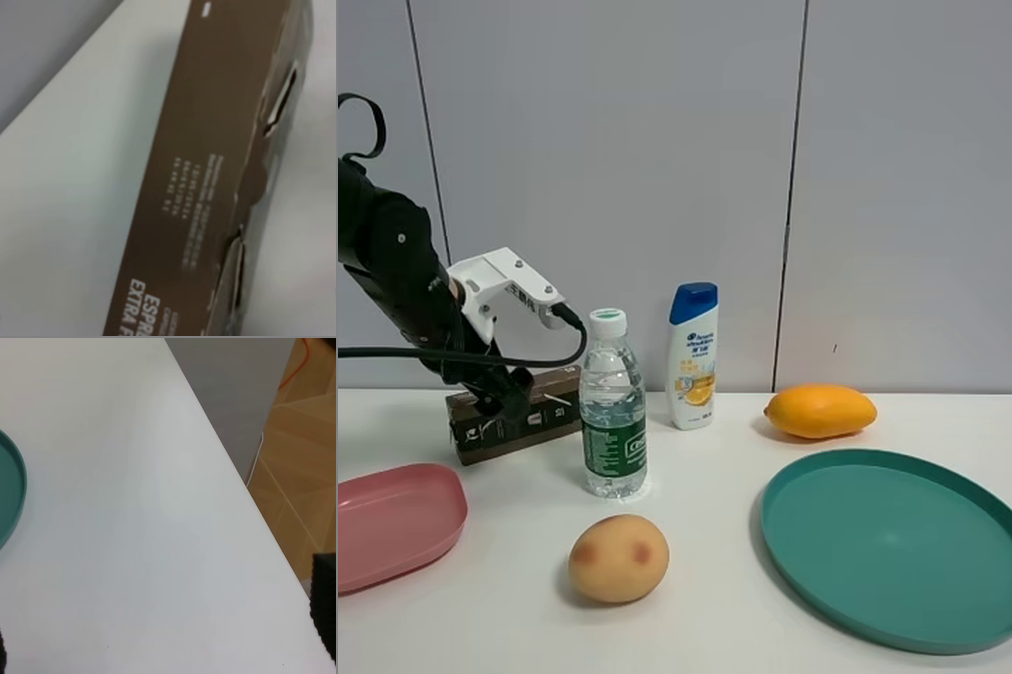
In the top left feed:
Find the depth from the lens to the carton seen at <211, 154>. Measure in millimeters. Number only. 115
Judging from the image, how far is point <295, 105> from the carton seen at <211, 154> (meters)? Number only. 0.075
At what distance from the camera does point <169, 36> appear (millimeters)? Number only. 204
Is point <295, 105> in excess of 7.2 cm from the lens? Yes.
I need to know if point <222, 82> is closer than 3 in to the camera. No.
